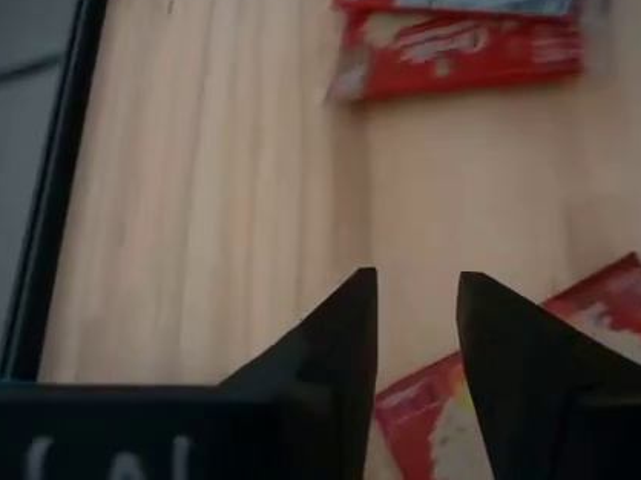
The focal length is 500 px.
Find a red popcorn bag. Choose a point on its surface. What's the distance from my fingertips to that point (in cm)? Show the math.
Where the fingertips would meet: pixel (425, 296), depth ≈ 11.0 cm
Red popcorn bag: pixel (414, 52), depth ≈ 31.4 cm
Forward = object depth - fingertip depth = 31.4 - 11.0 = 20.4 cm
Right of the fingertips ≈ 1.2 cm
Down from the fingertips ≈ -11.8 cm
Straight-line distance = √(forward² + right² + down²) = √(20.4² + 1.2² + (-11.8)²) = 23.6 cm
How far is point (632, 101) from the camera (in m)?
0.28
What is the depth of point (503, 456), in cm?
7.9
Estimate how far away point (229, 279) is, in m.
0.33
